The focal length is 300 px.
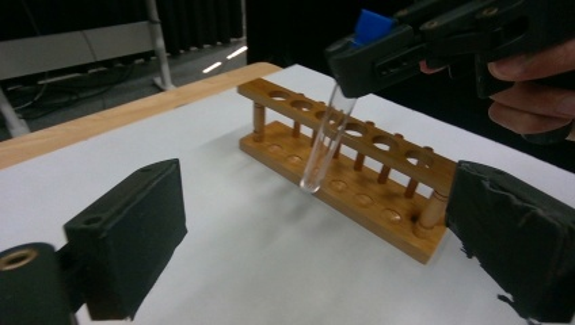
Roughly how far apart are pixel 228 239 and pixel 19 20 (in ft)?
6.124

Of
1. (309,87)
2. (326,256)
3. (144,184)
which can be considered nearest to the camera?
(144,184)

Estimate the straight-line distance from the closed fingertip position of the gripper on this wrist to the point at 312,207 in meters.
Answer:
0.192

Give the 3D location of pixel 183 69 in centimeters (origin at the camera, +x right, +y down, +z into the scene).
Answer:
(-72.7, -65.4, 205.7)

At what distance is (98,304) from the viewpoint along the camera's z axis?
65 millimetres

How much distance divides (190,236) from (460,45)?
242 millimetres

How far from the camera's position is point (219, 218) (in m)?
0.282

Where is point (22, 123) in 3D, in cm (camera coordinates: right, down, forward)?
(-123.4, -18.2, 135.9)

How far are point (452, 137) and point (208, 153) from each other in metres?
0.340

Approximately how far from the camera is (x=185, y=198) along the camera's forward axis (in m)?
0.299

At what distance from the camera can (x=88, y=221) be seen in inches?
2.45

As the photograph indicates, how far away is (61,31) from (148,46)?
17.85 inches

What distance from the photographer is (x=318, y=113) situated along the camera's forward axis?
0.926 ft

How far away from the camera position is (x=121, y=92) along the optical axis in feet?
5.710

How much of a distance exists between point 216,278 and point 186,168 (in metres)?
0.144

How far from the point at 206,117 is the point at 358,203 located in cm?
25.2

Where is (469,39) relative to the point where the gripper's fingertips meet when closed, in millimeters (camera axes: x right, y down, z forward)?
(68, -60, 12)

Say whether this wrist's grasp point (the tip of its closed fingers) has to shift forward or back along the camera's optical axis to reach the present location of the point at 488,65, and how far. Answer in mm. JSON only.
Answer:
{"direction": "forward", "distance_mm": 27}

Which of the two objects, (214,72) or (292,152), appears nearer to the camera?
(292,152)

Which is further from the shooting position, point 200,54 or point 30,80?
point 200,54

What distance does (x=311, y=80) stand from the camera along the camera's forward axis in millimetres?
543

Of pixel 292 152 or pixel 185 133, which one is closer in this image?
pixel 292 152

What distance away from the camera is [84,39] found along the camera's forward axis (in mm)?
1401

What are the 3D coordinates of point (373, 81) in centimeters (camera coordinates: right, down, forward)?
(4.2, -4.0, 14.4)

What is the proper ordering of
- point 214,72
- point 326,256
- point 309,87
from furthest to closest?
1. point 214,72
2. point 309,87
3. point 326,256

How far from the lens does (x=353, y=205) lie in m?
0.288

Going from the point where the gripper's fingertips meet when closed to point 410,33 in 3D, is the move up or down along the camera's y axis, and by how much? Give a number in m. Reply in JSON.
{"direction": "up", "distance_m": 0.067}
